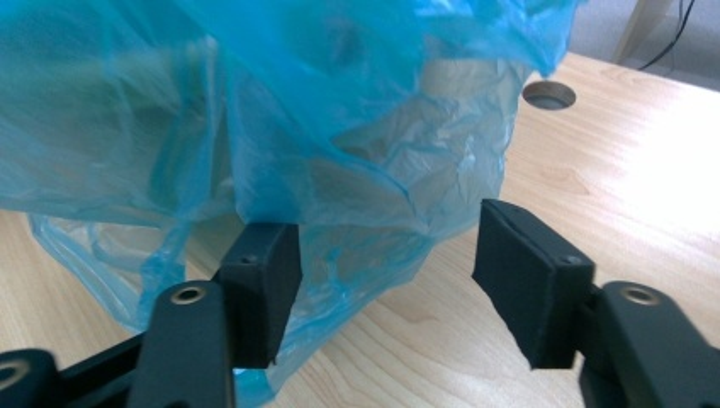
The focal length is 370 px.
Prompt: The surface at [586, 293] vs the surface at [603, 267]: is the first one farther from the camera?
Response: no

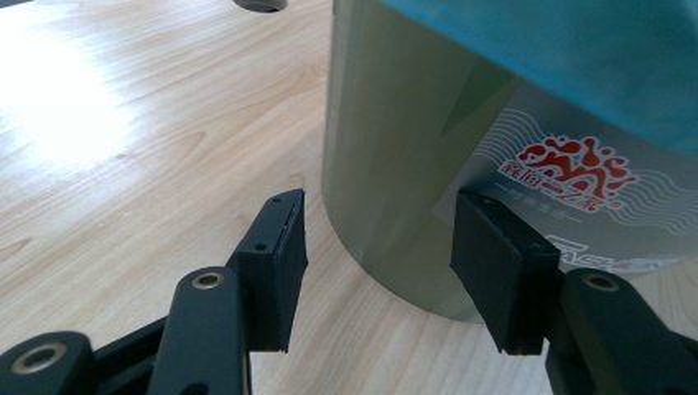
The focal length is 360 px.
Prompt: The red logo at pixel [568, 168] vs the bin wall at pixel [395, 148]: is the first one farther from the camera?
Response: no

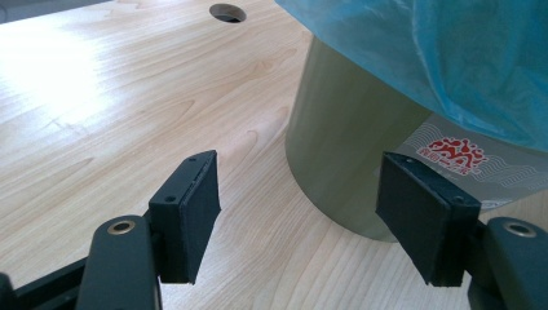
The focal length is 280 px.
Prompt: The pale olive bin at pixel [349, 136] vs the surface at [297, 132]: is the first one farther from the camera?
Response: no

